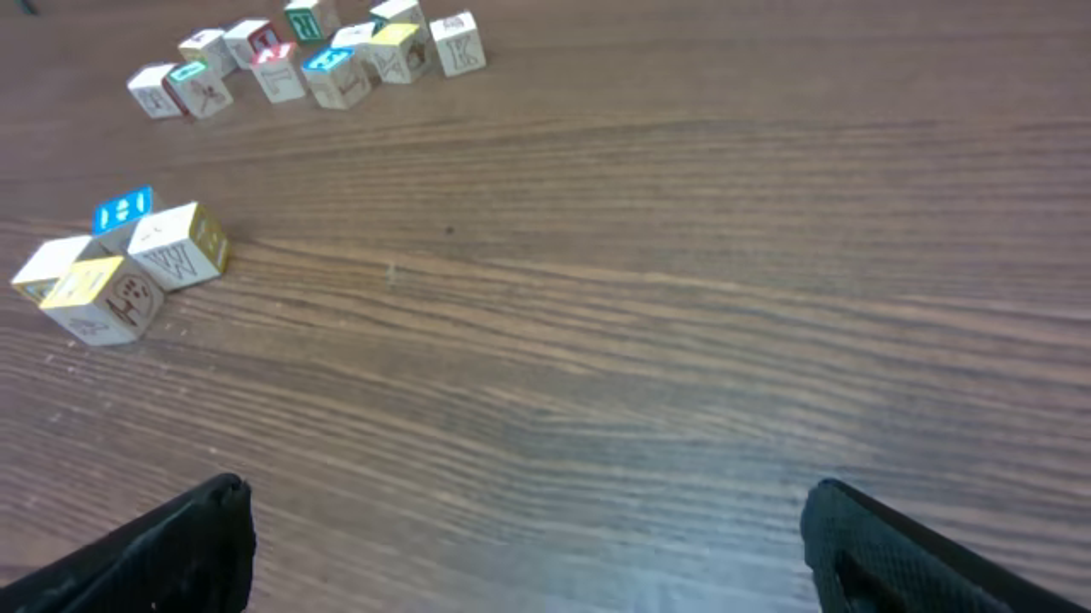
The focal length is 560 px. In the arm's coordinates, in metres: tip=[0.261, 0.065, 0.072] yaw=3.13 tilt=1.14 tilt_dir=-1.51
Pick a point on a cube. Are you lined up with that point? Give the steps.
Cube: at (104, 300)
Going straight down, the gripper lands: below the image
Offset right in the image ≈ -0.217 m
Offset up in the image ≈ 0.131 m
Image right, in the arm's axes = (cos(yaw), sin(yaw)) = (cos(3.13), sin(3.13)) = (-1.000, 0.012)
Image up, in the arm's axes = (-sin(yaw), cos(yaw)) = (-0.012, -1.000)
Move = offset right × image right + offset up × image up = -0.217 × (-1.000, 0.012) + 0.131 × (-0.012, -1.000) = (0.215, -0.134) m
New position = tip + move = (0.261, 0.065) + (0.215, -0.134) = (0.476, -0.069) m
Distance to move = √(0.215² + (-0.134)²) = 0.253 m
Lined up (within 0.02 m)? 0.253 ≥ 0.02, so no
